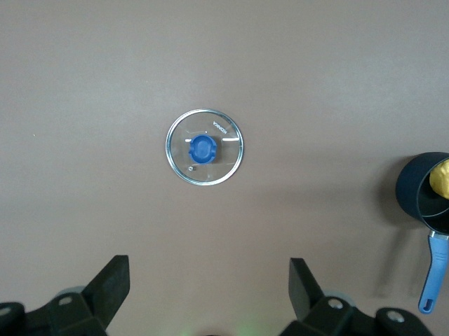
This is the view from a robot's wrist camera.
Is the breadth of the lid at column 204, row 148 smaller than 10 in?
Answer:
yes
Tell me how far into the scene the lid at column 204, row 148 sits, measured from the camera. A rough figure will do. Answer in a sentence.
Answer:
Measured from the camera, the lid at column 204, row 148 is 56 cm away.
